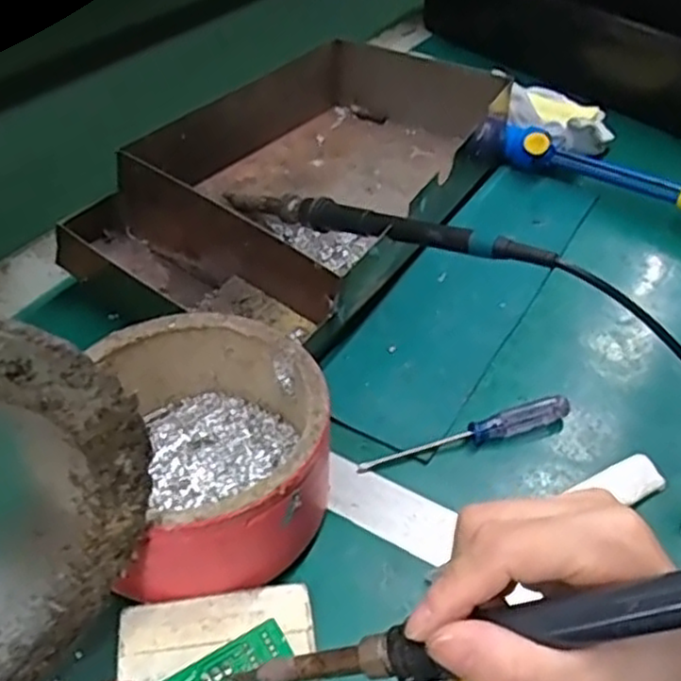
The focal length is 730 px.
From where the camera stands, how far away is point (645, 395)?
407 millimetres

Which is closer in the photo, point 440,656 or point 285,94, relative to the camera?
point 440,656

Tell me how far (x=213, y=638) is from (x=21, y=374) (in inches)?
6.23

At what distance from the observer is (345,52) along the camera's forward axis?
613 mm

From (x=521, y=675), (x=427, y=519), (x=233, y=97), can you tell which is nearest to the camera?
(x=521, y=675)

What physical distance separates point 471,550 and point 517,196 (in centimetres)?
41.4

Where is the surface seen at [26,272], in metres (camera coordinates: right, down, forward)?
(-0.201, -0.044, 0.464)

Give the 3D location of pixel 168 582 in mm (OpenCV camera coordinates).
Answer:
(-70, 98, 295)

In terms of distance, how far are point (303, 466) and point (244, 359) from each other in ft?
0.30

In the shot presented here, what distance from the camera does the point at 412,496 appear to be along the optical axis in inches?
13.86

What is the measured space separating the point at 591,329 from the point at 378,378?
139 millimetres

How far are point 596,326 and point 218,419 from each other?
23.8 cm

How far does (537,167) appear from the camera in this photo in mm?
574

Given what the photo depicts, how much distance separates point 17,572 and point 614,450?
0.29 meters

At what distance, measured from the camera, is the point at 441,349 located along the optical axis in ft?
1.42

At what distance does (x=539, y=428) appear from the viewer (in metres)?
0.39

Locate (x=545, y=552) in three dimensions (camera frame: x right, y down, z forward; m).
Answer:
(0.056, 0.058, 0.198)

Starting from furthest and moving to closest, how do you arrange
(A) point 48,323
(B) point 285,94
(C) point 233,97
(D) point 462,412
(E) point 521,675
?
(B) point 285,94, (C) point 233,97, (A) point 48,323, (D) point 462,412, (E) point 521,675

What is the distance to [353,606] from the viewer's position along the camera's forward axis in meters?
0.32

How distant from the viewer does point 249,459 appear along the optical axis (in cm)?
35.0

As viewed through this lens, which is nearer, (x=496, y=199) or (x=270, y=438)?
(x=270, y=438)

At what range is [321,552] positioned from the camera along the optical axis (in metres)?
0.33

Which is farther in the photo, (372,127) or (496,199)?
(372,127)
